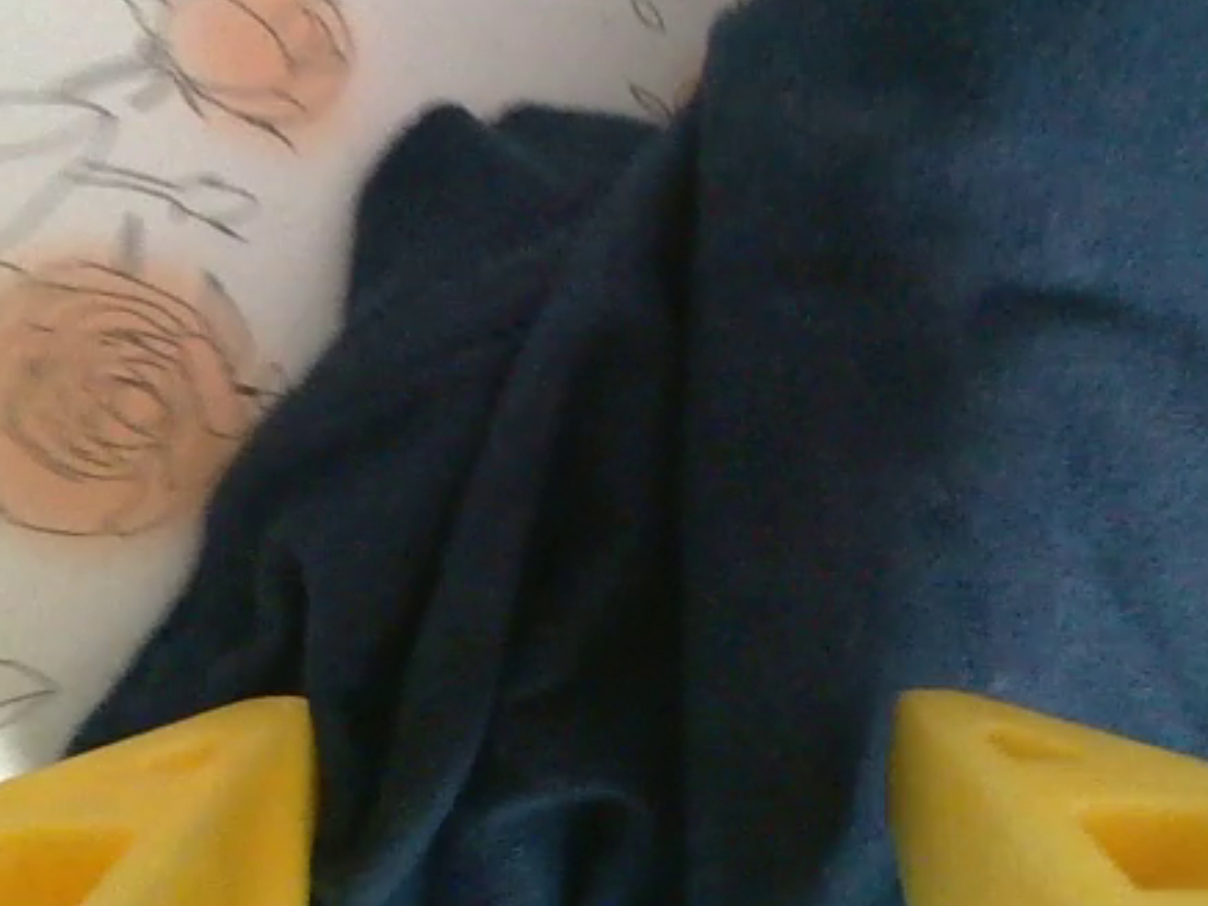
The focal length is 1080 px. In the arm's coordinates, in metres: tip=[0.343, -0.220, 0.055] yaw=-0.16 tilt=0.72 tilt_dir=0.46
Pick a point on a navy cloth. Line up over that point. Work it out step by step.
Navy cloth: pixel (935, 294)
Where the gripper would land: (585, 732)
Error right in the image ~ 0.029 m
Error up in the image ~ 0.039 m
Image right, in the arm's axes = (cos(yaw), sin(yaw)) = (cos(-0.16), sin(-0.16)) = (0.987, -0.159)
Image up, in the arm's axes = (-sin(yaw), cos(yaw)) = (0.159, 0.987)
Move = error right * image right + error up * image up = 0.029 * (0.987, -0.159) + 0.039 * (0.159, 0.987) = (0.035, 0.034) m
Goal = tip + move = (0.343, -0.220) + (0.035, 0.034) = (0.378, -0.186) m
Distance to move = sqrt(0.035**2 + 0.034**2) = 0.049 m
Lined up to begin with (within 0.02 m)? 0.049 >= 0.02, so no
